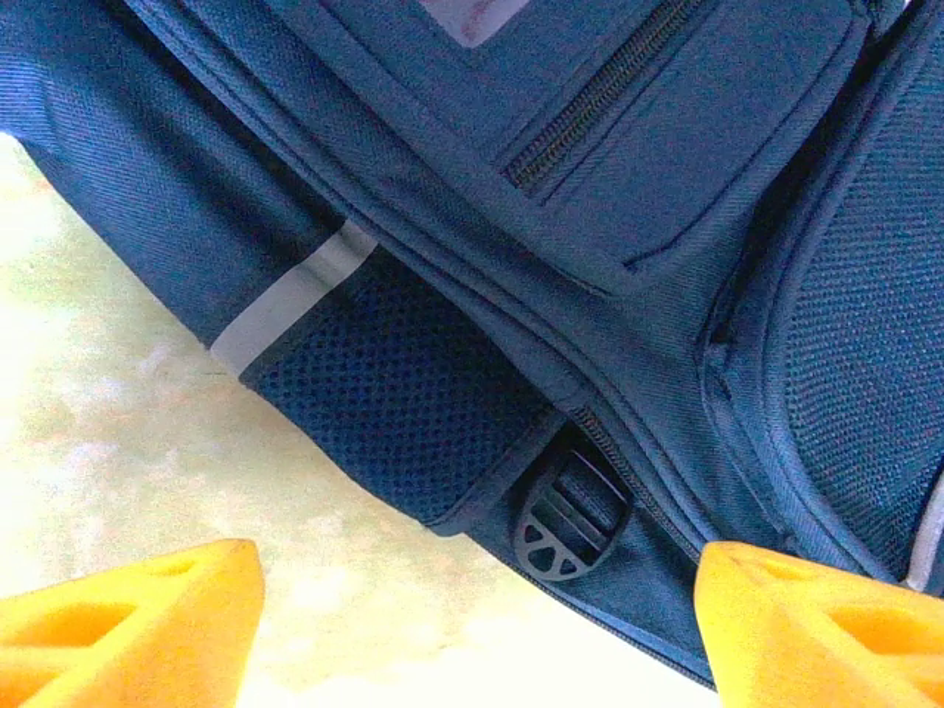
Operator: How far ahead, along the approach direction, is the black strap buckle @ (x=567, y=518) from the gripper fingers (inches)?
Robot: 2 in
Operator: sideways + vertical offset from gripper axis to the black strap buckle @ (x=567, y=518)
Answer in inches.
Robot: right 1 in, then down 2 in
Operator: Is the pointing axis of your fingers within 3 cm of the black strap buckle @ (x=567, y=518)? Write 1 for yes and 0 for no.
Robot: 0
